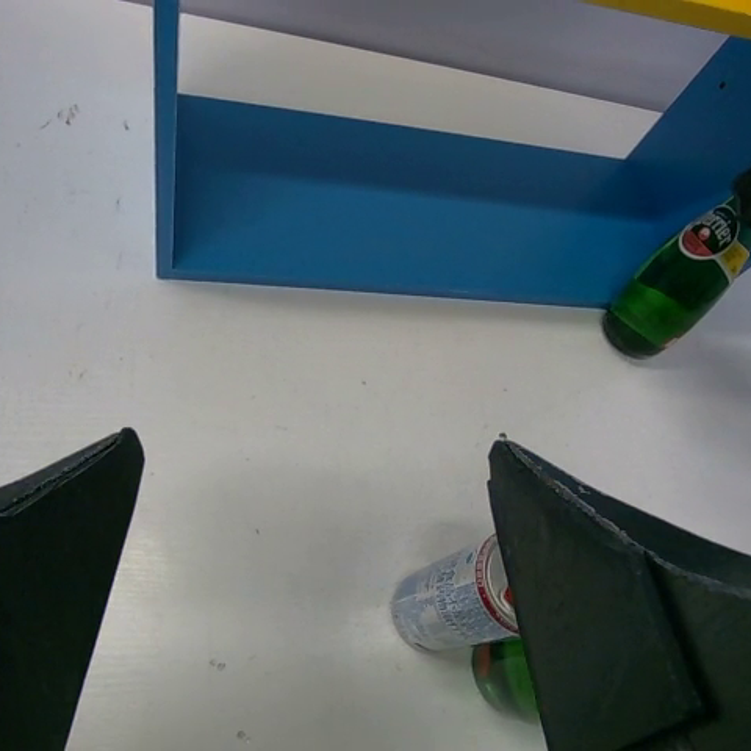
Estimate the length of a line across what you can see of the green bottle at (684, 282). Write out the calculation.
True size ≈ 6.2 cm
Edge pixels: (655, 253), (710, 307)
Size in pixels = √((710 − 655)² + (307 − 253)²) = 77 px
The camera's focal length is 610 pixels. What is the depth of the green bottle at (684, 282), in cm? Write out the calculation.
Depth = focal length × true size / size in pixels = 610 × 6.2 / 77 = 49.1 cm
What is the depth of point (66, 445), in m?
0.404
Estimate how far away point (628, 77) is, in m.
0.731
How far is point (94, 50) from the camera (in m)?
0.574
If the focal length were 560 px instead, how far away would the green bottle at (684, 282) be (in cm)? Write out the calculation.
Depth = focal length × true size / size in pixels = 560 × 6.2 / 77 = 45.1 cm
